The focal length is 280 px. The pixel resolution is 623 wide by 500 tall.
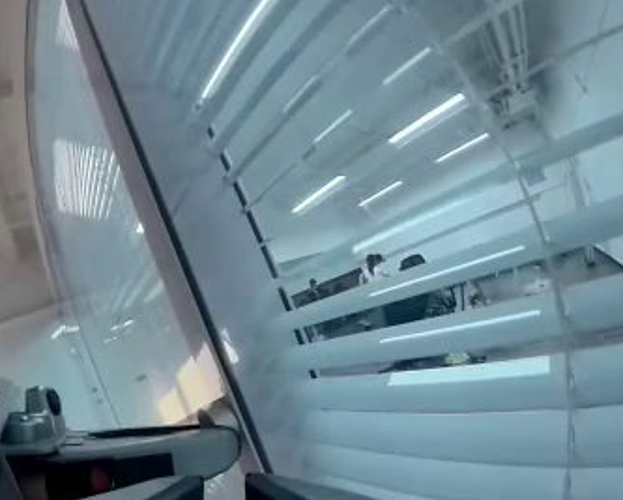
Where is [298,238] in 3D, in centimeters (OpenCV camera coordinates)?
(-0.9, -0.8, 19.9)

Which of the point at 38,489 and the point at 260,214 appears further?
the point at 260,214

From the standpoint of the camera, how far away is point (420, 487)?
0.144 meters

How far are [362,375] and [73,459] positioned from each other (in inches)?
6.89

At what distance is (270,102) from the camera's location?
0.190 meters

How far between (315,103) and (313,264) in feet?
0.322

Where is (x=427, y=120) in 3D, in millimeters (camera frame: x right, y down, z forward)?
(56, -62, 140)

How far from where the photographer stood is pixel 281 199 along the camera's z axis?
203mm

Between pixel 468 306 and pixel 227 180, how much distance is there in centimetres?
18.0

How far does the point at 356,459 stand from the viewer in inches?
6.69

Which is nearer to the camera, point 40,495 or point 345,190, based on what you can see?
point 40,495

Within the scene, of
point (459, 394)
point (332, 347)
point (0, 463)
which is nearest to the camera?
point (0, 463)

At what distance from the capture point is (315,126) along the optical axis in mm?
176

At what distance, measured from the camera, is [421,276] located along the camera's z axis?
0.151 metres

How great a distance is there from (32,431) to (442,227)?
23.3 cm

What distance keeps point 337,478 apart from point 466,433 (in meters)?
0.109

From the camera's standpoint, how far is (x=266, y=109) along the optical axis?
0.632 ft

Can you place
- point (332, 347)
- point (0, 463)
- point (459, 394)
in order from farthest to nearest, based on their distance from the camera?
point (332, 347), point (459, 394), point (0, 463)

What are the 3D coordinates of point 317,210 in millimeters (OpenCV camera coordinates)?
(4, -25, 188)

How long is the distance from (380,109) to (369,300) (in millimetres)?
101

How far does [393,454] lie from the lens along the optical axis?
15.7cm

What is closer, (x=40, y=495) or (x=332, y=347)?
(x=40, y=495)

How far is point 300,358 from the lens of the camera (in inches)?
7.53
